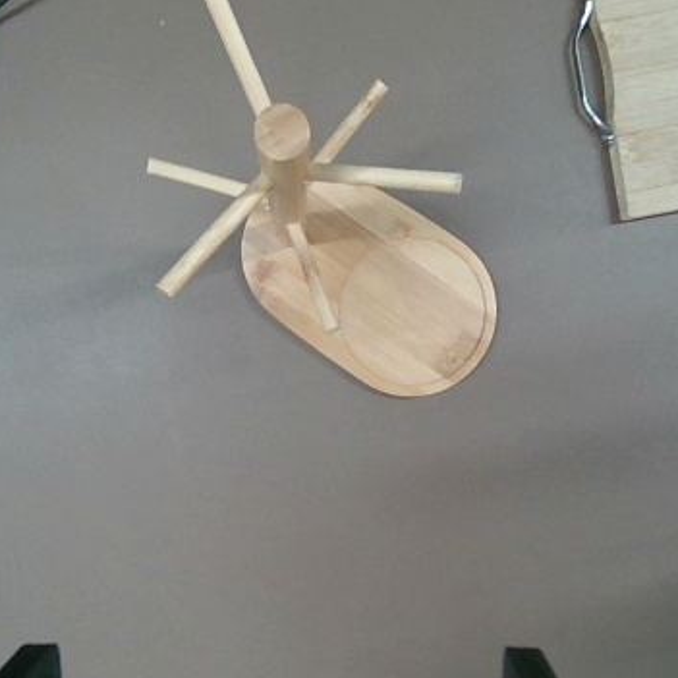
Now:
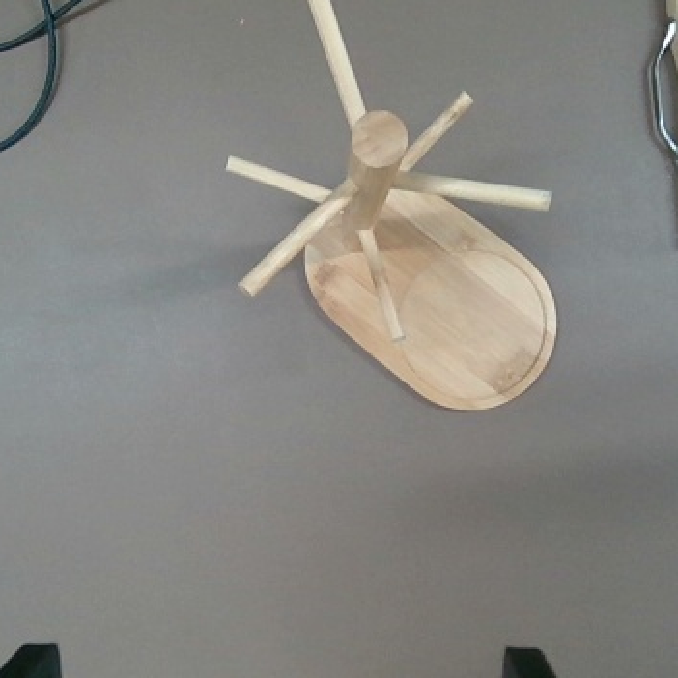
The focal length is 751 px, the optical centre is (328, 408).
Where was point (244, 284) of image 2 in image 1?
[162, 286]
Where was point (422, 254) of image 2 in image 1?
[358, 244]
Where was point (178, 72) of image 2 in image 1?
[101, 77]
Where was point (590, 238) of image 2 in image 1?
[523, 218]
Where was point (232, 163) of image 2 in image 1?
[153, 165]
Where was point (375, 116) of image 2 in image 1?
[277, 110]
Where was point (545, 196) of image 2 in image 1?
[456, 178]
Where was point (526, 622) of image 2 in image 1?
[495, 604]
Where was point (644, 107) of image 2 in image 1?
[567, 84]
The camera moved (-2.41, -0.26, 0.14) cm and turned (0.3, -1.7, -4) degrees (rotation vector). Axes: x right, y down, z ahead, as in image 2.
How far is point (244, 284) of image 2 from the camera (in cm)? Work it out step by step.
Same point in image 1: (162, 286)
Lens distortion: small
Corrected for the turn = (162, 286) rotated by (-0.3, 1.7, 4) degrees = (194, 280)
Shift in x = 194 - 244 = -50 px
Pixels from centre = 194 - 328 = -134 px
Depth = (focal length × move right - pixels from centre × move ahead) / shift = (751 × (-2.41) - (-134) × 0.14) / (-50) = (-1809.91 - (-18.76)) / (-50) = -1791.15 / (-50) = 35.8 cm
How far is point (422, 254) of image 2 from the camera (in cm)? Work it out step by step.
Same point in image 1: (358, 244)
Lens distortion: small
Corrected for the turn = (358, 244) rotated by (-0.3, 1.7, 4) degrees = (392, 251)
Shift in x = 392 - 422 = -30 px
Pixels from centre = 392 - 328 = 64 px
Depth = (focal length × move right - pixels from centre × move ahead) / shift = (751 × (-2.41) - 64 × 0.14) / (-30) = (-1809.91 - 8.96) / (-30) = -1818.87 / (-30) = 60.6 cm
